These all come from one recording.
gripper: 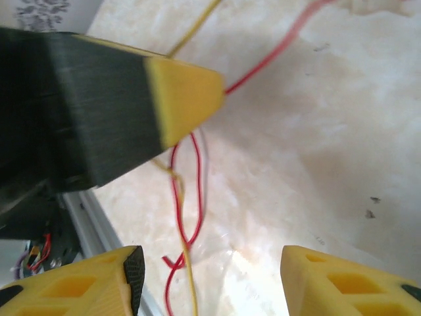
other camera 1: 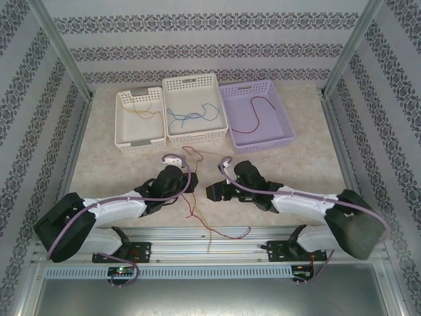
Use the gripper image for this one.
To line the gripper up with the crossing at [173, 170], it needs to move 3.5 cm left.
